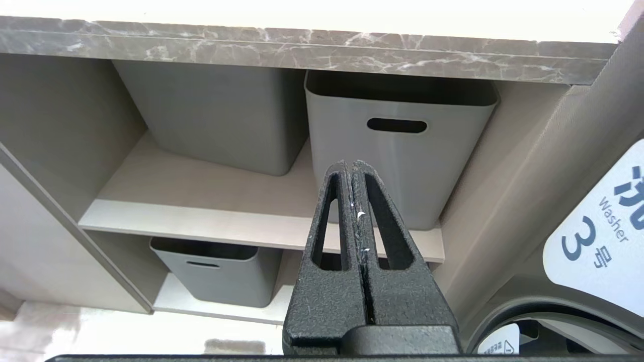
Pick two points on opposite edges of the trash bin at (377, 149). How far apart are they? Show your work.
Real size ~ 23.4 cm
Edge pixels: (311, 146), (469, 155)
Size in pixels = sqrt((469 - 311)**2 + (155 - 146)**2) = 158 px
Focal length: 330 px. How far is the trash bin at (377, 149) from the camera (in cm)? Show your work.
Depth = focal length * real size / size in pixels = 330 * 23.4 / 158 = 48.9 cm
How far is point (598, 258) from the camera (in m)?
0.246
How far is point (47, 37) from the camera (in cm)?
30.5
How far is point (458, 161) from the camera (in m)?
0.489
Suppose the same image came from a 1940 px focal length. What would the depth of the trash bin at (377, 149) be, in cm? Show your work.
Depth = focal length * real size / size in pixels = 1940 * 23.4 / 158 = 287.3 cm
